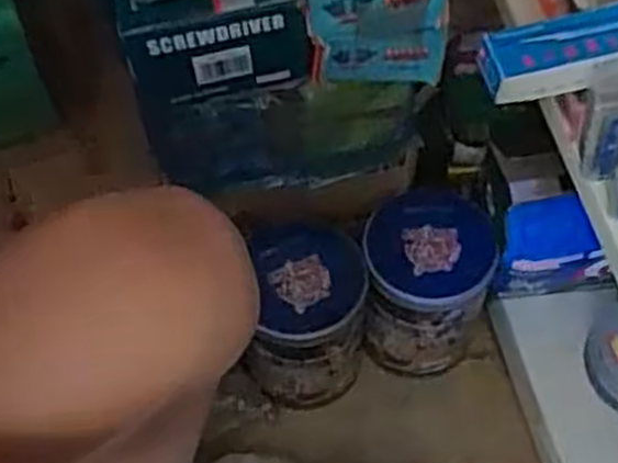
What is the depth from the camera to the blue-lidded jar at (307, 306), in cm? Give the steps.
Edge pixels: (309, 224), (304, 409)
Real span across the view ≈ 16.6 cm
Span in pixels = √((309 − 304)² + (409 − 224)²) = 185 px
Focal length ≈ 870 px
Distance = focal length × real span ÷ span in pixels = 870 × 16.6 ÷ 185 = 78.1 cm
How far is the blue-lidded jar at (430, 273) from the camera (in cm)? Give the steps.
Edge pixels: (428, 189), (428, 377)
Real span across the view ≈ 17.4 cm
Span in pixels = 377 − 189 = 188 px
Distance = focal length × real span ÷ span in pixels = 870 × 17.4 ÷ 188 = 80.5 cm
